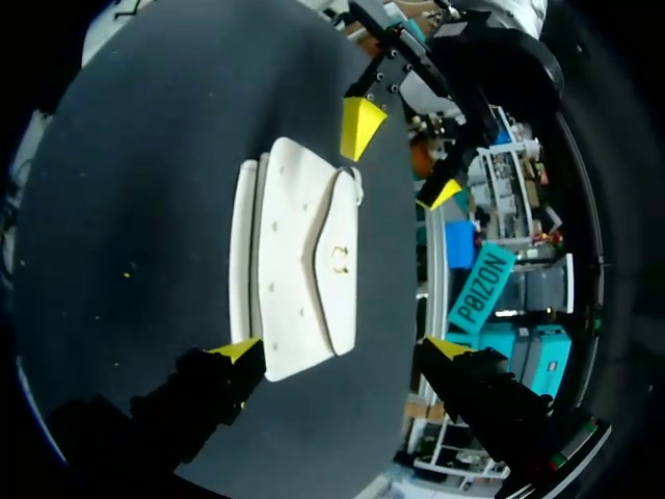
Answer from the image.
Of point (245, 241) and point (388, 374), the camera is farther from point (388, 374).
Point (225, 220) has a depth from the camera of 18.0 centimetres.
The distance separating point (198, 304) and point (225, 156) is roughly 14.0 centimetres.
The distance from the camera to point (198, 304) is 15.5 centimetres.
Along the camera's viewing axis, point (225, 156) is 17.6 centimetres out.
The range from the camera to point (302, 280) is 18.0 centimetres.
